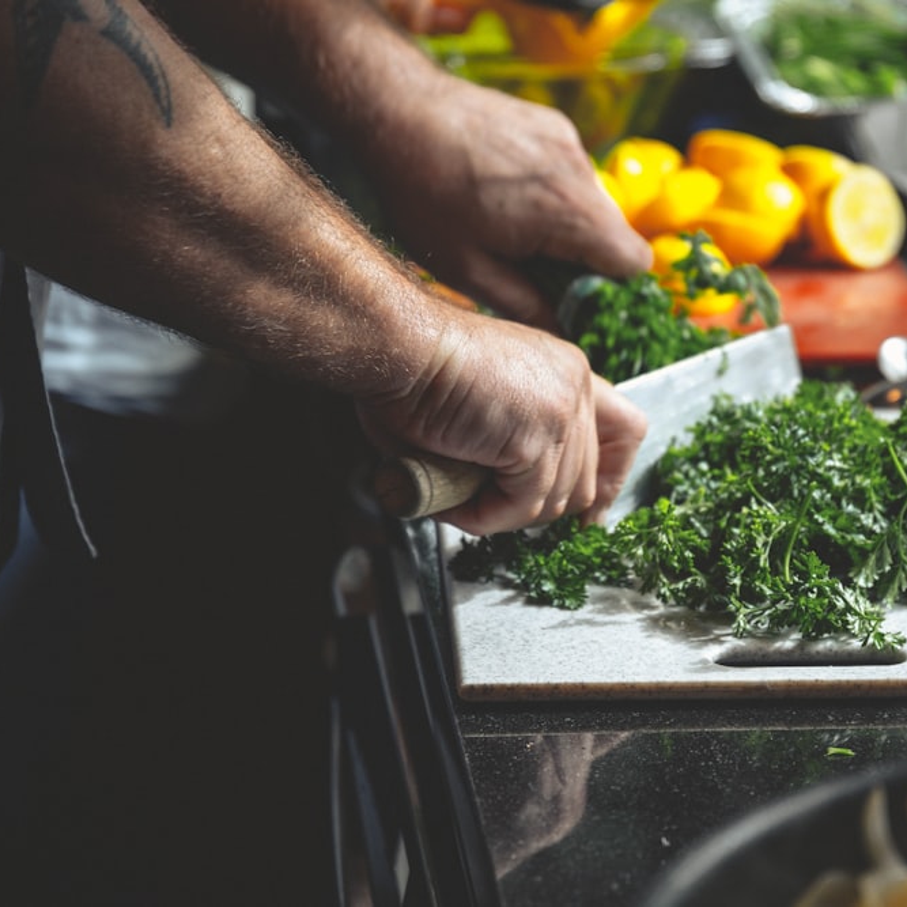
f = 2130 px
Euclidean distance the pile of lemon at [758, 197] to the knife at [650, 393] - 350mm
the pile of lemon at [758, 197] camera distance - 1340mm
